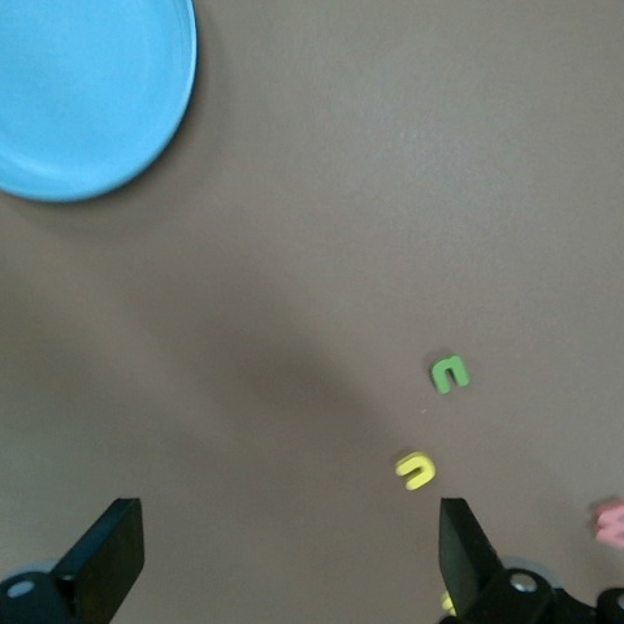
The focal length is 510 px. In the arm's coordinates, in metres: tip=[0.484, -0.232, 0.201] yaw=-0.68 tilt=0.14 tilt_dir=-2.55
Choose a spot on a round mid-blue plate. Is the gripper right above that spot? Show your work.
Round mid-blue plate: pixel (55, 98)
Where the gripper would land: (321, 338)
Offset right in the image ≈ -0.176 m
Offset up in the image ≈ 0.170 m
Image right, in the arm's axes = (cos(yaw), sin(yaw)) = (cos(-0.68), sin(-0.68)) = (0.778, -0.629)
Image up, in the arm's axes = (-sin(yaw), cos(yaw)) = (0.629, 0.778)
Move = offset right * image right + offset up * image up = -0.176 * (0.778, -0.629) + 0.170 * (0.629, 0.778) = (-0.030, 0.243) m
Goal = tip + move = (0.484, -0.232) + (-0.030, 0.243) = (0.454, 0.011) m
Distance to move = sqrt((-0.030)^2 + 0.243^2) = 0.245 m
Lined up (within 0.02 m)? 0.245 >= 0.02, so no
